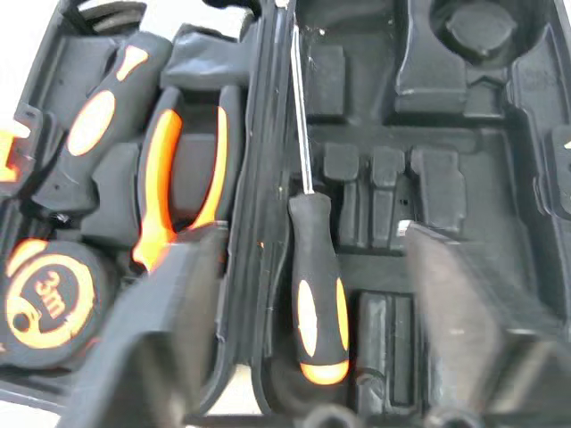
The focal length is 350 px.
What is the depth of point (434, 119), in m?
0.181
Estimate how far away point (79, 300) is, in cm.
15.5
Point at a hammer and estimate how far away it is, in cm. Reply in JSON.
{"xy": [113, 116], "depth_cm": 18.0}
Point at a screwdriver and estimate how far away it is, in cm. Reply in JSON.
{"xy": [318, 293], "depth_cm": 14.3}
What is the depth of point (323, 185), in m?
0.171
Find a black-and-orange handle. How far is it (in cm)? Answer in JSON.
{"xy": [165, 127], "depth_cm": 18.1}
